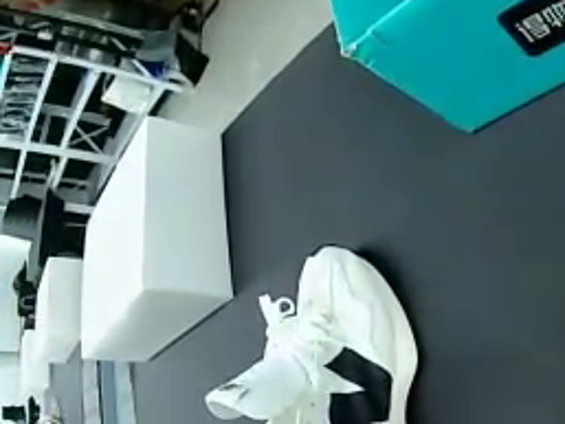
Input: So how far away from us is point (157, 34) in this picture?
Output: 3.33 metres
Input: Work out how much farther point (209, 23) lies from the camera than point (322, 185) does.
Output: 2.91 metres
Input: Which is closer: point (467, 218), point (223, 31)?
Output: point (467, 218)
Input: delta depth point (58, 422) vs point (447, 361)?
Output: 1.41 metres
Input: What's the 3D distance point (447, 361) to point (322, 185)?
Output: 0.26 metres
